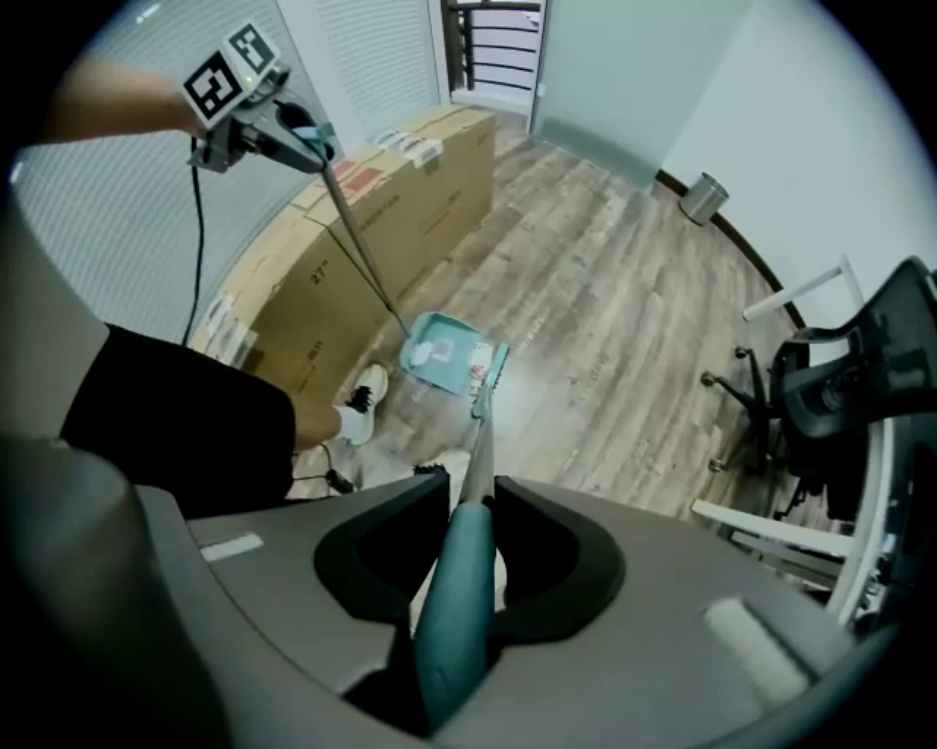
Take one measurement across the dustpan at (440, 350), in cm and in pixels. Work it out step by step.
Physical span ≈ 25.0 cm
Endpoints: (427, 381), (455, 319)
Apparent span = √((455 − 427)² + (381 − 319)²) = 68 px
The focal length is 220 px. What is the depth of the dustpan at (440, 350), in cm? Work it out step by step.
Distance from the camera = focal length × physical span ÷ apparent span = 220 × 25.0 ÷ 68 = 80.9 cm
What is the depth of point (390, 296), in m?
0.510
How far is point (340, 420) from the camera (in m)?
0.563
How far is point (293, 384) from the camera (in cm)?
54.4
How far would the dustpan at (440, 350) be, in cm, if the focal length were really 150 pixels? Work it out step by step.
Distance from the camera = focal length × physical span ÷ apparent span = 150 × 25.0 ÷ 68 = 55.1 cm
